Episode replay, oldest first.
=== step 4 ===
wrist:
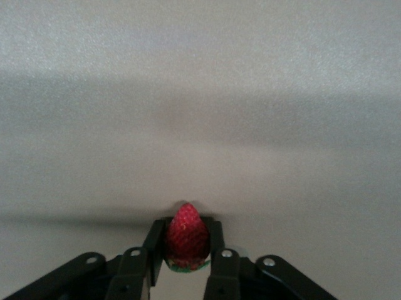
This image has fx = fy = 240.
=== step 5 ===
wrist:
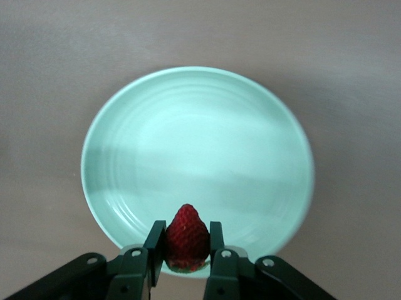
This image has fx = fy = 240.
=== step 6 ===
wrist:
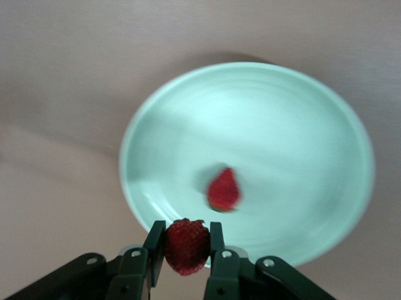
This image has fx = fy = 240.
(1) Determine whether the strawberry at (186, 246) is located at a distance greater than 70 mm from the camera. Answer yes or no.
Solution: yes
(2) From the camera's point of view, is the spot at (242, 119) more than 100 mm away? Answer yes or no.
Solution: yes
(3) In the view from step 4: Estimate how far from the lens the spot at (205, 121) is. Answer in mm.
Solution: 139 mm, roughly.
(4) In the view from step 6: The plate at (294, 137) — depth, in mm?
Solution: 197 mm or so.
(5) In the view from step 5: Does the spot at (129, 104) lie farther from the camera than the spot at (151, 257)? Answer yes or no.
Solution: yes
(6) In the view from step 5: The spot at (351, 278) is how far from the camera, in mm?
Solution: Close to 267 mm.
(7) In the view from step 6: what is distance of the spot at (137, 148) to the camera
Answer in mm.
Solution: Its depth is about 206 mm.
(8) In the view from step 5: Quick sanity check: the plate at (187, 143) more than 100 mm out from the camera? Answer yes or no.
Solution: yes
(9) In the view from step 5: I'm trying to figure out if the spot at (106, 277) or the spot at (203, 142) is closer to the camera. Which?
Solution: Should be the spot at (106, 277).
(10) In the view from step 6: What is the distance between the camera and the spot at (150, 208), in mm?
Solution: Approximately 235 mm.
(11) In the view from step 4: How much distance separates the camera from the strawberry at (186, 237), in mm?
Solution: I'd say 139 mm.
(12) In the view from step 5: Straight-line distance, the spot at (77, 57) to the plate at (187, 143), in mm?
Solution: I get 117 mm.
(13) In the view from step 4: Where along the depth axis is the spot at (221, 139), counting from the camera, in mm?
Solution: Roughly 142 mm from the viewpoint.
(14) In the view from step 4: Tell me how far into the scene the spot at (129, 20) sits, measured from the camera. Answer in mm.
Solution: Roughly 125 mm.
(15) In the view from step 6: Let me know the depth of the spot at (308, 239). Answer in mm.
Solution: It's roughly 223 mm from the lens.
